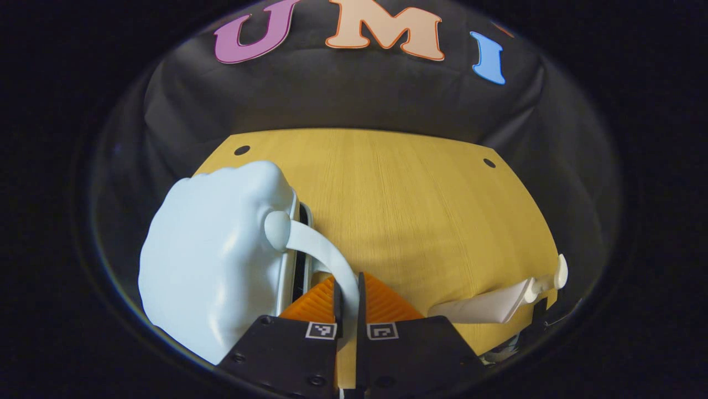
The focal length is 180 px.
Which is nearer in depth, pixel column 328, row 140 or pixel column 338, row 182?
pixel column 338, row 182
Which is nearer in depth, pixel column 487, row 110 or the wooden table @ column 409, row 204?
the wooden table @ column 409, row 204
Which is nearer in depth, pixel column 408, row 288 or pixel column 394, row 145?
pixel column 408, row 288
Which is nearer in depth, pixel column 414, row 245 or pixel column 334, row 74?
pixel column 414, row 245
